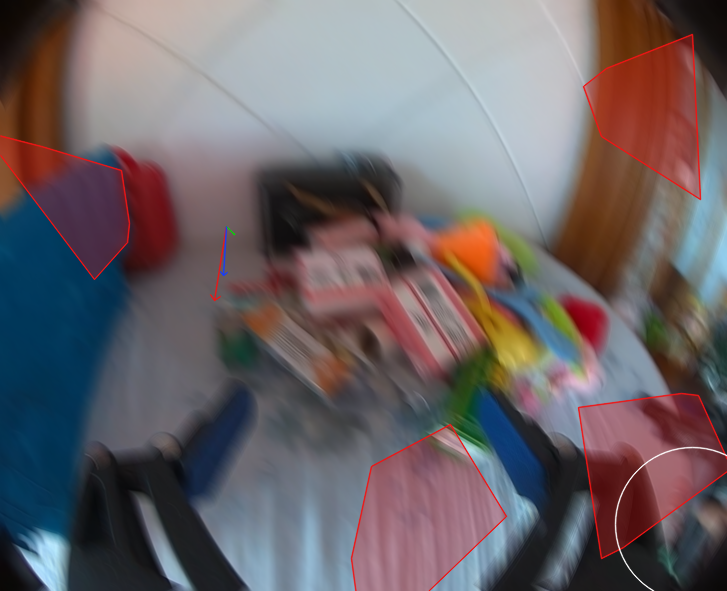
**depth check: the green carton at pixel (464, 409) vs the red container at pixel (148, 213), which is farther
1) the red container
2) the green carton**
1)

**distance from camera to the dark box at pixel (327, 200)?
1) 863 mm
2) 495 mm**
2)

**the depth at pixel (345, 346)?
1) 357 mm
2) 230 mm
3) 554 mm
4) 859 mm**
1)

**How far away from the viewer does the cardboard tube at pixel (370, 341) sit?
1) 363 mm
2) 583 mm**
1)

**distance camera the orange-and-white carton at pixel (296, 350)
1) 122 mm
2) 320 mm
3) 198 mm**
2)

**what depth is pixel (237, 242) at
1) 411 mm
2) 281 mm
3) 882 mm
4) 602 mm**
4)

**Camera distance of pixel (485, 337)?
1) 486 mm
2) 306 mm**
2)

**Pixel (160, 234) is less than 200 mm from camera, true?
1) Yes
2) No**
2)

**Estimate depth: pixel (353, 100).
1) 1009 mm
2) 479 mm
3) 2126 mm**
2)

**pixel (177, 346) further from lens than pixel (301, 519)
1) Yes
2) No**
1)

